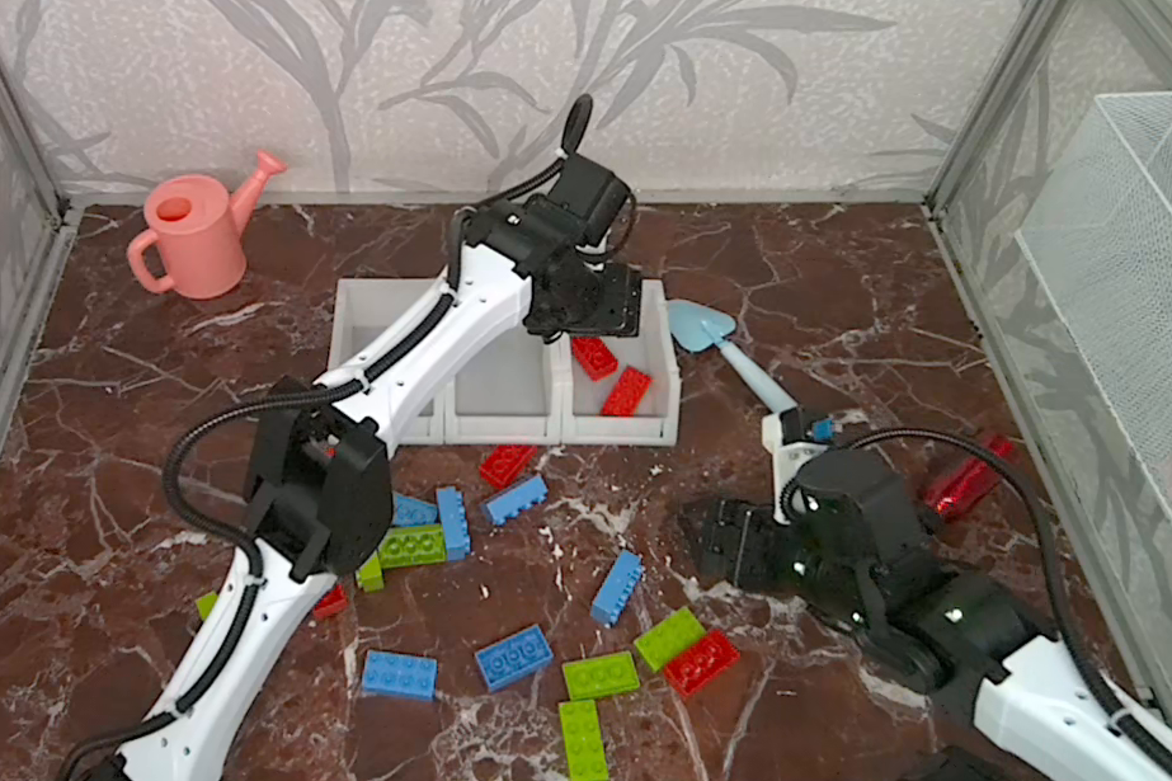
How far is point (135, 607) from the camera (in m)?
0.892
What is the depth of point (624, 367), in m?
1.036
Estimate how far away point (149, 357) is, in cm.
107.6
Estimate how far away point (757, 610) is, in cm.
89.1
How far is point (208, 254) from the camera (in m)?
1.093
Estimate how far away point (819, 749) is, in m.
0.808
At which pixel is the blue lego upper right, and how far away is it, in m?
(533, 492), 0.938 m
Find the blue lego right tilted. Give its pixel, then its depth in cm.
(625, 573), 87.9 cm
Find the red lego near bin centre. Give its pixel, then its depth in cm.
(504, 466), 96.0 cm
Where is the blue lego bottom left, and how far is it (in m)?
(385, 673), 0.835 m
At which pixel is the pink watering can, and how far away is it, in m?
(199, 230), 1.056 m
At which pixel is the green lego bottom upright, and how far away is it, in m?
(580, 721), 0.810 m
